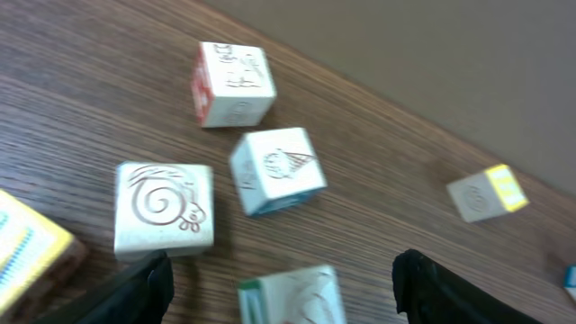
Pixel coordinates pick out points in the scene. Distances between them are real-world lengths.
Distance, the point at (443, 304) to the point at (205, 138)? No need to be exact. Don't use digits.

Twelve centimetres

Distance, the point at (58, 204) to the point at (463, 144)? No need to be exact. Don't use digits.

Twenty-nine centimetres

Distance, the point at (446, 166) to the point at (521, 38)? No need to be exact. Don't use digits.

Ten centimetres

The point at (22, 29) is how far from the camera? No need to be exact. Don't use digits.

Thirteen centimetres

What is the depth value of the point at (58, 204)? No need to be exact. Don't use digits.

Eleven centimetres

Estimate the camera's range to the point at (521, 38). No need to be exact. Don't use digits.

Eighteen centimetres

